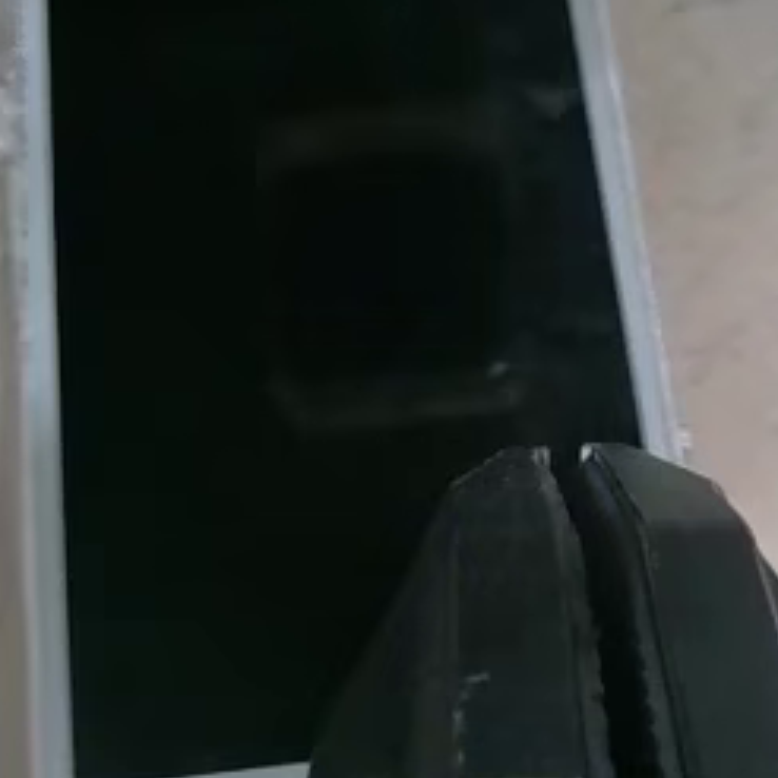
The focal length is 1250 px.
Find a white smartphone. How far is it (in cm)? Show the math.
Location: (336, 267)
Opposite edges: (23, 369), (655, 341)
Size in the image = sqrt((655 - 23)^2 + (369 - 341)^2) = 633 px
True size: about 5.3 cm
Depth = focal length * true size / size in the image = 1250 * 5.3 / 633 = 10.5 cm
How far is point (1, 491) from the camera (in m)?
0.114
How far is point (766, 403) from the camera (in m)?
0.118
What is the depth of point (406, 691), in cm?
6.7
